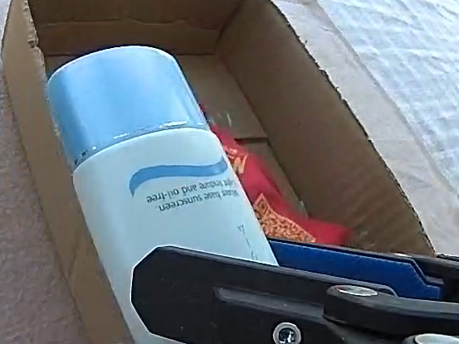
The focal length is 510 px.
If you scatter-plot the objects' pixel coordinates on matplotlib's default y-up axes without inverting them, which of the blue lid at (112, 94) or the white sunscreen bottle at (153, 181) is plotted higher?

the white sunscreen bottle

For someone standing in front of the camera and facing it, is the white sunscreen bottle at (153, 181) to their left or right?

right

